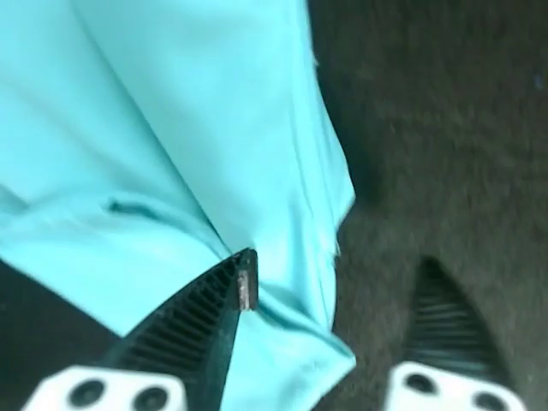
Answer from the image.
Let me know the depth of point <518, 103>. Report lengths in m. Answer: approx. 0.14 m
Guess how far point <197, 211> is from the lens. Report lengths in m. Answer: approx. 0.14 m
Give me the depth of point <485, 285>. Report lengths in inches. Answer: approx. 6 in
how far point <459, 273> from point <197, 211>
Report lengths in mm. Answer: approx. 106 mm
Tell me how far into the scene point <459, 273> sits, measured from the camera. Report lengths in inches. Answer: approx. 6 in
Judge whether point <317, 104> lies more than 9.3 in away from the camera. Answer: nope
